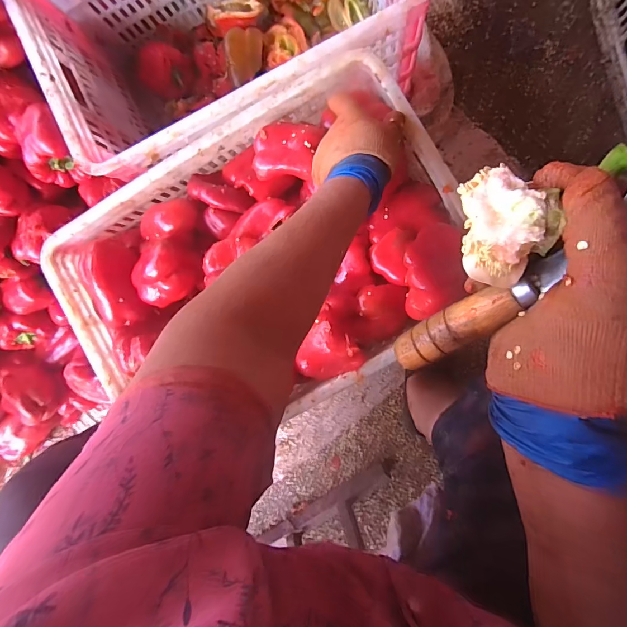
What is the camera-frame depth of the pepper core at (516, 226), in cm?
19.4
